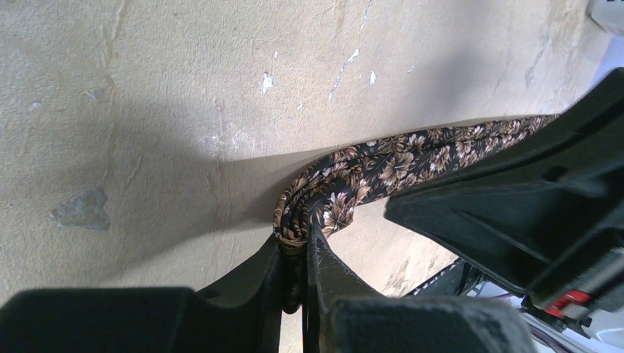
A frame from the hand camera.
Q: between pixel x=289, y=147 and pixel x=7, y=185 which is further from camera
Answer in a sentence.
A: Pixel x=289, y=147 is further.
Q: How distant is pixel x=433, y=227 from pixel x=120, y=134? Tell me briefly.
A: Straight line: 15.1 centimetres.
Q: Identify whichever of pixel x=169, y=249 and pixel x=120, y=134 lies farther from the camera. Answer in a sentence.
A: Pixel x=169, y=249 sits farther back.
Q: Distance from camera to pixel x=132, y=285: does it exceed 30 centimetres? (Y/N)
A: N
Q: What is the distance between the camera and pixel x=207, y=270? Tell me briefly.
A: 15.6 centimetres.
